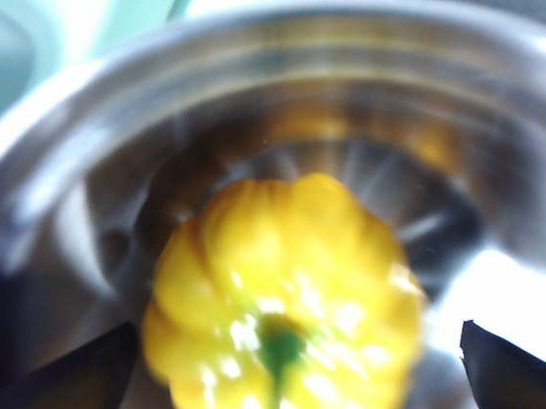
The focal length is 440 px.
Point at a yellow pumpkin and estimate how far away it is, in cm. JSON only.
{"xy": [285, 310], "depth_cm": 11.6}
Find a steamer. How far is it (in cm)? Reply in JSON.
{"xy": [272, 40], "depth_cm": 14.7}
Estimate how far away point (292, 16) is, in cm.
14.4
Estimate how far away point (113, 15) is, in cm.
19.4
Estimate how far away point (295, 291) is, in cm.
11.3
